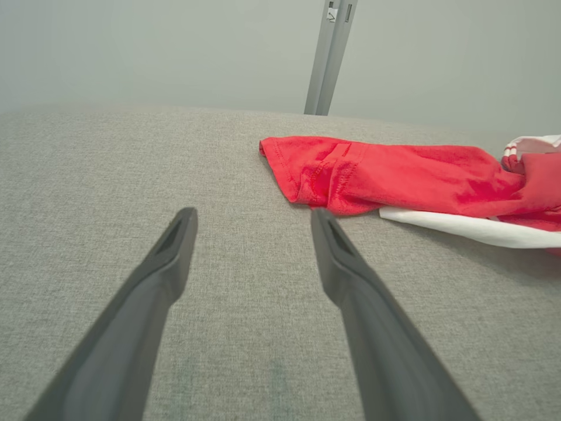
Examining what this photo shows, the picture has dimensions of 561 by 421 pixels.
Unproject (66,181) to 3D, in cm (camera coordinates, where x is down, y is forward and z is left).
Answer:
(-2.4, 21.9, 18.0)

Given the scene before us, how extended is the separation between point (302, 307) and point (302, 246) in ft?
0.15

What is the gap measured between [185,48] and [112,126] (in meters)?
0.36

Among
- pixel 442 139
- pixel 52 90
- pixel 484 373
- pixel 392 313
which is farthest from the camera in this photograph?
pixel 52 90

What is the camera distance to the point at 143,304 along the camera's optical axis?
6.8cm

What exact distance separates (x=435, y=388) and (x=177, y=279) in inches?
2.61

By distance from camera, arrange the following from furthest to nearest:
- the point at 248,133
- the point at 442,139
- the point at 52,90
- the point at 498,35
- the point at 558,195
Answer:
1. the point at 498,35
2. the point at 52,90
3. the point at 442,139
4. the point at 248,133
5. the point at 558,195

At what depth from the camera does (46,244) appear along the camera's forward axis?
17.3 cm

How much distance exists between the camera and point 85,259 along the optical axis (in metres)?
0.17

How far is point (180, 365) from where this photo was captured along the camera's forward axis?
143mm

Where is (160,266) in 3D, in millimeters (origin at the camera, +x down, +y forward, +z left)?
(16, 77, 34)

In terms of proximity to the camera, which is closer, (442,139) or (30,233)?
(30,233)

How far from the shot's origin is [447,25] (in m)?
0.64

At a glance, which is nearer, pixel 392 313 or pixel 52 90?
pixel 392 313

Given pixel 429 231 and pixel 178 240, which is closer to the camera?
pixel 178 240

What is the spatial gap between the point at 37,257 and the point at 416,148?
333 millimetres

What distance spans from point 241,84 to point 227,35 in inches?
4.03

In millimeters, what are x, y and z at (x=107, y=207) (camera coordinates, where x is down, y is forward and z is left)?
(-2, 206, 133)

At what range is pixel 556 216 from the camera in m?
0.24

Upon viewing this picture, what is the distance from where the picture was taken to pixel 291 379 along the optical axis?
152mm

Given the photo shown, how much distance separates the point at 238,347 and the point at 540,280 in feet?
0.75

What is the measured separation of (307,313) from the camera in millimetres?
178

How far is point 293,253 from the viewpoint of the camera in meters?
0.21
